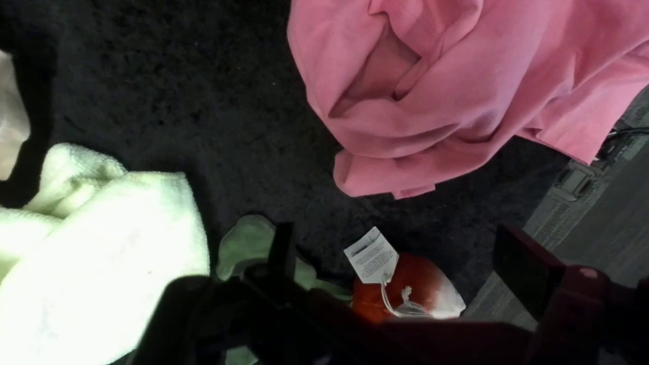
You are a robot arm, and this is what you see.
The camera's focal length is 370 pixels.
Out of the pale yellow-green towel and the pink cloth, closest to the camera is the pink cloth.
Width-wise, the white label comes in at 3.3 cm.
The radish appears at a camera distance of 26.4 cm.
